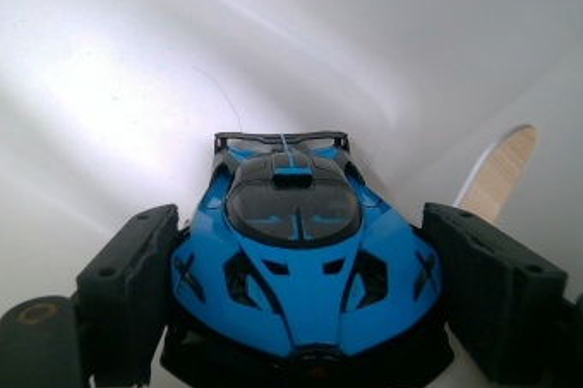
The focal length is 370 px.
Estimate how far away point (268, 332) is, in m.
0.075
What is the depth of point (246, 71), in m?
0.210
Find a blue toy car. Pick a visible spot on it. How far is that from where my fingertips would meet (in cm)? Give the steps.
Where the fingertips would meet: at (296, 222), depth ≈ 11.2 cm
Blue toy car: at (306, 316), depth ≈ 7.5 cm
Forward = object depth − fingertip depth = 7.5 − 11.2 = -3.7 cm
Right of the fingertips ≈ -0.1 cm
Down from the fingertips ≈ 1.7 cm
Straight-line distance = √(forward² + right² + down²) = √((-3.7)² + (-0.1)² + 1.7²) = 4.1 cm
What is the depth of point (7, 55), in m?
0.208
